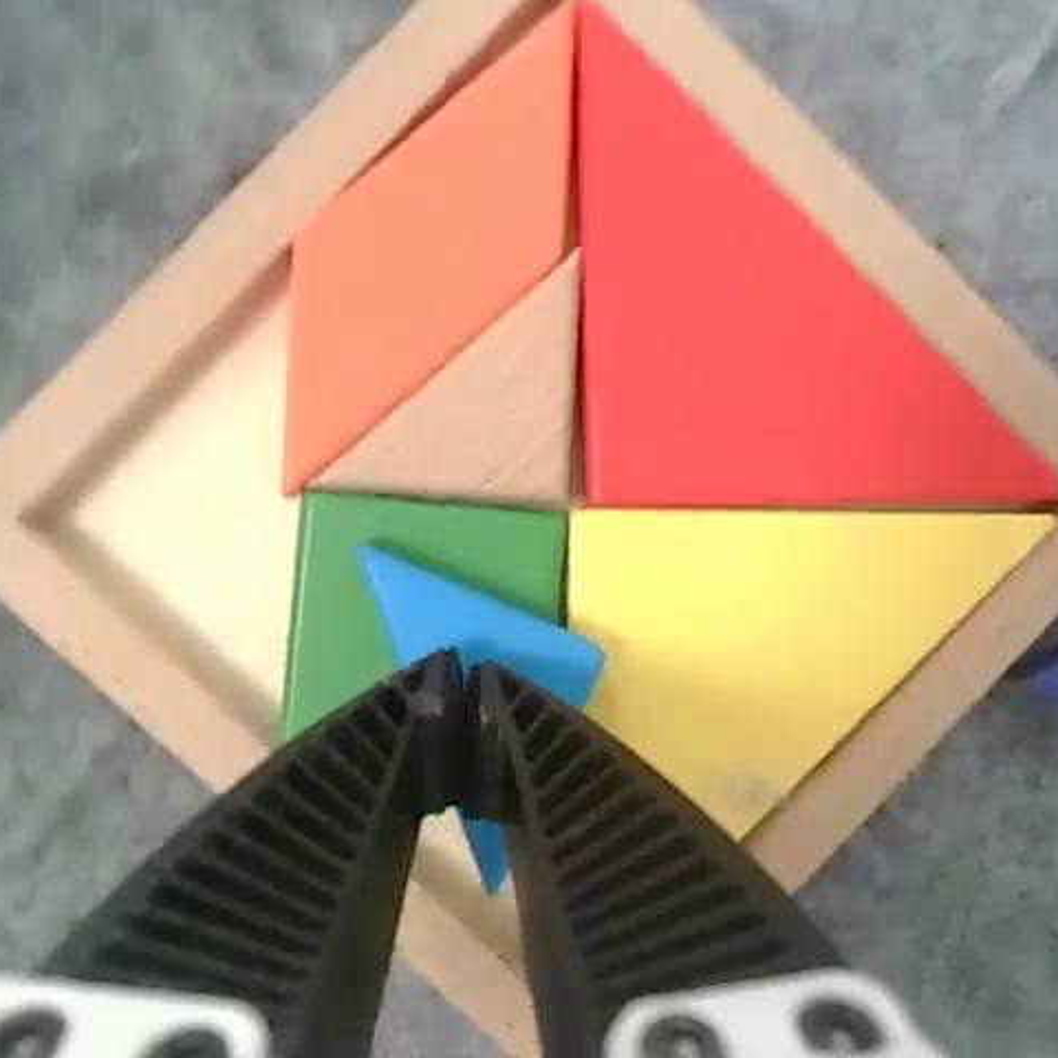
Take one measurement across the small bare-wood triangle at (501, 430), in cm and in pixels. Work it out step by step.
Actual size ~ 2.4 cm
Edges: (445, 367), (563, 501)
Size in the image = sqrt((563 - 445)**2 + (501 - 367)**2) = 179 px
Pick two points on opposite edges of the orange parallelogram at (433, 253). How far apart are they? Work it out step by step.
Actual size ~ 2.6 cm
Edges: (364, 173), (492, 321)
Size in the image = sqrt((492 - 364)**2 + (321 - 173)**2) = 196 px
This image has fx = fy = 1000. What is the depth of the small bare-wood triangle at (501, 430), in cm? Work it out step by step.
Depth = focal length * actual size / size in the image = 1000 * 2.4 / 179 = 13.4 cm
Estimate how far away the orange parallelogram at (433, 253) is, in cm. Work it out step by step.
Depth = focal length * actual size / size in the image = 1000 * 2.6 / 196 = 13.3 cm
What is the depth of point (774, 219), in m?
0.135
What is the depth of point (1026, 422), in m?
0.139
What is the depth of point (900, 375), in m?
0.137
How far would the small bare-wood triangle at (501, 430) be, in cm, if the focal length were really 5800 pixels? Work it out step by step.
Depth = focal length * actual size / size in the image = 5800 * 2.4 / 179 = 77.8 cm
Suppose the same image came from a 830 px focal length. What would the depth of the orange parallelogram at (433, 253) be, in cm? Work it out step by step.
Depth = focal length * actual size / size in the image = 830 * 2.6 / 196 = 11.0 cm
